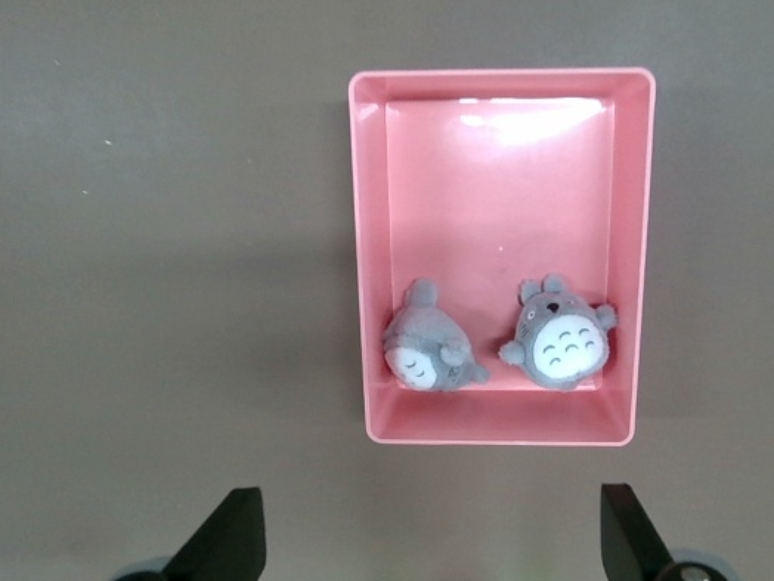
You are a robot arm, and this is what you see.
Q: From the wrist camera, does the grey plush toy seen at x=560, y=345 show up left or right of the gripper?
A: Right.
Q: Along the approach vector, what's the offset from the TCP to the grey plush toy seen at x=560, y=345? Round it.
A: Approx. 36 centimeters.
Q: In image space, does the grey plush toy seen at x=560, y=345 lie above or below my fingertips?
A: Above.
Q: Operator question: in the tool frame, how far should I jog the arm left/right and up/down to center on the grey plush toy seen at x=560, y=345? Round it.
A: 10 centimeters to the right / 3 centimeters down.
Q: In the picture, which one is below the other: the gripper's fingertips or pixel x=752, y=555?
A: Pixel x=752, y=555.
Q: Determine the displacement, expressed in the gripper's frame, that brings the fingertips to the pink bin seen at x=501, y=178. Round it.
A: 5 centimeters to the right / 12 centimeters up / 41 centimeters forward.
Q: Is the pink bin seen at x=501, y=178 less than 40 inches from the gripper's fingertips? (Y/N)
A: Y.
